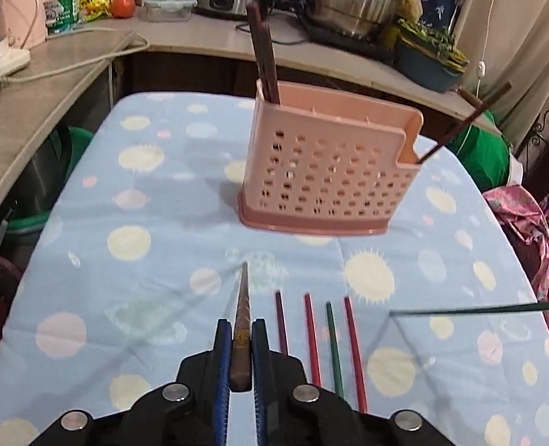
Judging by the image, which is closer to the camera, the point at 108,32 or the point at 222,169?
the point at 222,169

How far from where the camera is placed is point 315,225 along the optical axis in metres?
0.371

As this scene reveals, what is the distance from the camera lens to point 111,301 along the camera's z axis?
266 millimetres

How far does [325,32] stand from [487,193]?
770 mm

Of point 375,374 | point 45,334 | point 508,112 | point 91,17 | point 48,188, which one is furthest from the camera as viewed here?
point 508,112

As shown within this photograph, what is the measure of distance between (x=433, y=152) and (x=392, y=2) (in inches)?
30.25

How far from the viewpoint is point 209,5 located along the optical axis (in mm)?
820

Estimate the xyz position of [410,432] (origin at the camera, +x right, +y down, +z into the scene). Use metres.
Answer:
(0.031, 0.044, 0.057)

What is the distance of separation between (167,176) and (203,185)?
0.158 ft

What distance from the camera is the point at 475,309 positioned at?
352 mm

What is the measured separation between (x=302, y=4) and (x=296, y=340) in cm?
130.0

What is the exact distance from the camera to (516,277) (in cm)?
41.8

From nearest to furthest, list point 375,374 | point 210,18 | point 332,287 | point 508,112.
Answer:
point 375,374 → point 332,287 → point 210,18 → point 508,112

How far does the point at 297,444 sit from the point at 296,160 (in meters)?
0.267

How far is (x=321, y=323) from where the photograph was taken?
30.1 cm

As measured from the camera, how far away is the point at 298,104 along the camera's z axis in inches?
12.82

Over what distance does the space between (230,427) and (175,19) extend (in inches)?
37.11

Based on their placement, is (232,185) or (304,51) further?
(304,51)

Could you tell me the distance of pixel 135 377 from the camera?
22.7cm

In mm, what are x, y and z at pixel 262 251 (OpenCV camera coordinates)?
(-12, 30, 344)

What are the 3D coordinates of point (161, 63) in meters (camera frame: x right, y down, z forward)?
(-0.288, -0.429, 0.772)

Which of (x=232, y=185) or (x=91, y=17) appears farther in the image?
(x=91, y=17)

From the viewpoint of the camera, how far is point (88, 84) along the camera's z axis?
0.423 metres
